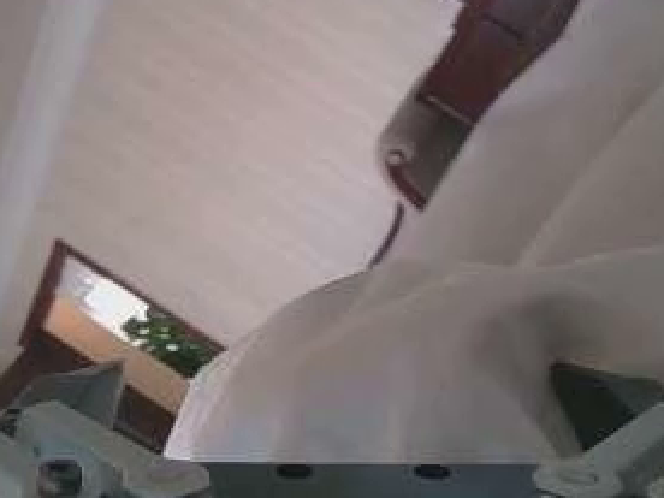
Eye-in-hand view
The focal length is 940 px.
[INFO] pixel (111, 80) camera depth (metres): 4.2
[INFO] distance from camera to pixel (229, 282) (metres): 4.6
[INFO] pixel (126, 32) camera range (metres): 4.0
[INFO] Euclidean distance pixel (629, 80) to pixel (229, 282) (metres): 4.3
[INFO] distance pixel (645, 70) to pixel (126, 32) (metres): 3.9
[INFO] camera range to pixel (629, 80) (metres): 0.4
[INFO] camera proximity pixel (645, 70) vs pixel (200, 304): pixel (645, 70)
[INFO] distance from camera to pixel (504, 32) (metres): 3.0
